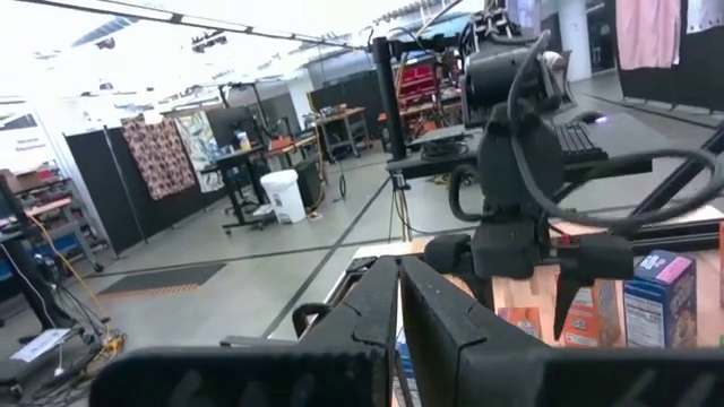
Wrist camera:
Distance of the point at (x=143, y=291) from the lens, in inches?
139.8 in.
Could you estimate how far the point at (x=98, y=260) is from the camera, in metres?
4.706 m.
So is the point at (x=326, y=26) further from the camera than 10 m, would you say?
No.
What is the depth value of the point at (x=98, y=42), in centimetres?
469.1 cm.
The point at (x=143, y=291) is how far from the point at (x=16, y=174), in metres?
2.210 m.
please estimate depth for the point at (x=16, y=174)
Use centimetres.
410.6 cm.
